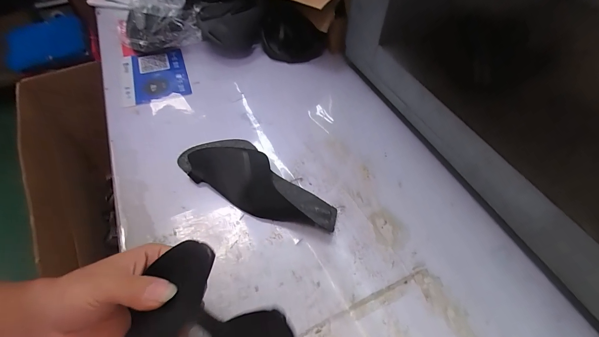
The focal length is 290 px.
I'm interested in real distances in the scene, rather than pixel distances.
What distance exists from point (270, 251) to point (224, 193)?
113 mm

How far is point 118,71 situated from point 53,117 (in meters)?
0.721

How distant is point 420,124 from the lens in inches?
18.25

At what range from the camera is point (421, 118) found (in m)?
0.457

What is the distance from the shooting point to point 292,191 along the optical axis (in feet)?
1.395

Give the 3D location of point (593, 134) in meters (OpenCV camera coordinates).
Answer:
(0.367, -0.042, 0.358)

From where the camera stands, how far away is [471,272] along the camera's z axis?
14.04 inches

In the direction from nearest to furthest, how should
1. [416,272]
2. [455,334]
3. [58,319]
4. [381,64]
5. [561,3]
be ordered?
[58,319]
[455,334]
[416,272]
[381,64]
[561,3]

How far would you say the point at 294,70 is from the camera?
65.8 cm

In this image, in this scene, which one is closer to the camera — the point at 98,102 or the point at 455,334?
the point at 455,334

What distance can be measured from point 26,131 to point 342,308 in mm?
1280

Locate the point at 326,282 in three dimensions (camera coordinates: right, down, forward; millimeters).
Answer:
(33, 138, 345)

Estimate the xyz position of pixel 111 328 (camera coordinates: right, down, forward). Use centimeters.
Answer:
(-16.2, 13.8, 24.6)

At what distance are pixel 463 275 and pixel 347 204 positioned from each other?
0.166 meters

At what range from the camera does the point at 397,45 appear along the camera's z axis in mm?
449

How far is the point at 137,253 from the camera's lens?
0.860 ft

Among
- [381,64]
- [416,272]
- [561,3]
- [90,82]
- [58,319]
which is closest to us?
[58,319]

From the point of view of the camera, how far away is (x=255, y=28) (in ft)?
1.957

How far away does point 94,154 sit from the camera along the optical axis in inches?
43.56

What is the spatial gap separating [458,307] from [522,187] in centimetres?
17.0

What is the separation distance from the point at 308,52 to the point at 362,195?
41.8 centimetres

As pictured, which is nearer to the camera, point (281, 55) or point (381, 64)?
point (381, 64)

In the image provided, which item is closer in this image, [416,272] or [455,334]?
[455,334]
